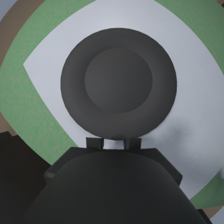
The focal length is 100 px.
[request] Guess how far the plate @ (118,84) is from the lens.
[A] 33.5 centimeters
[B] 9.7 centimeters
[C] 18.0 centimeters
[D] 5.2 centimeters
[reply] C
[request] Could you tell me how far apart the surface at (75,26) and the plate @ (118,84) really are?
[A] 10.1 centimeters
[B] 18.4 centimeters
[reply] B
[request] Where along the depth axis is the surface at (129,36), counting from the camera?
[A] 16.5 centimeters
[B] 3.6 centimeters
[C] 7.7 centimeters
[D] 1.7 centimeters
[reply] A
